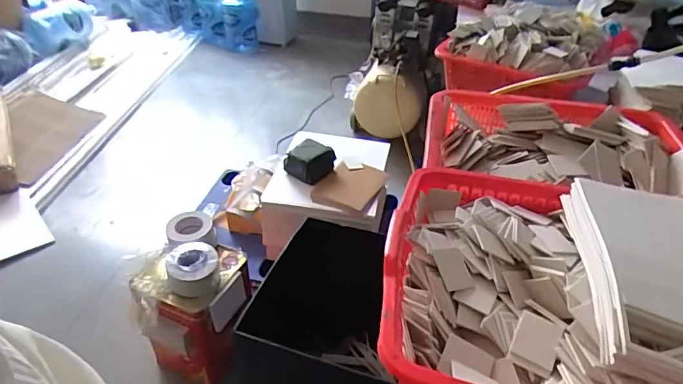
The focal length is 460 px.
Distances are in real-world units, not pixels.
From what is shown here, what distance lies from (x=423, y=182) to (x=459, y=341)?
237mm

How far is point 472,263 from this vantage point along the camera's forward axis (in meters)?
0.57

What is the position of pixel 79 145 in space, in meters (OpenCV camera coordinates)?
(-1.295, -0.228, 2.273)

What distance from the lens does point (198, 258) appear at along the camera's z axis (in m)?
1.19

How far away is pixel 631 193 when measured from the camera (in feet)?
1.92

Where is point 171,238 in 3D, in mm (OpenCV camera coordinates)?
(-467, 127, 1265)

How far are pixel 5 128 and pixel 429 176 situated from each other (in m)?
2.19

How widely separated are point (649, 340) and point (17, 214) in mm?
2151

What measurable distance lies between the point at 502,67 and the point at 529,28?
0.457 feet

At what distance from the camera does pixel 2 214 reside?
1.88 metres

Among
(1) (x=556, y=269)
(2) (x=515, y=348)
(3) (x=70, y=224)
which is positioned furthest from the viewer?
(3) (x=70, y=224)

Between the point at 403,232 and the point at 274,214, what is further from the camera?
the point at 274,214

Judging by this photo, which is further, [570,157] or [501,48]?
[501,48]

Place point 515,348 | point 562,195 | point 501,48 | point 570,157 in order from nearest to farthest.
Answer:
point 515,348 < point 562,195 < point 570,157 < point 501,48

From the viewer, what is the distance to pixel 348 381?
142.2cm

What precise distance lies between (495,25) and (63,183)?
1931mm

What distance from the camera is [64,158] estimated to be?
216.0cm

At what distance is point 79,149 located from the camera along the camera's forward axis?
7.405ft

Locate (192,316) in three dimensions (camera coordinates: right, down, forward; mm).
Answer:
(-373, 313, 1156)

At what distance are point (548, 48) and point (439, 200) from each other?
0.59 metres

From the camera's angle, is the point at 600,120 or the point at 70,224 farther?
the point at 70,224

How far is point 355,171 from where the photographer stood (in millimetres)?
1502

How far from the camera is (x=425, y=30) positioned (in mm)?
2156
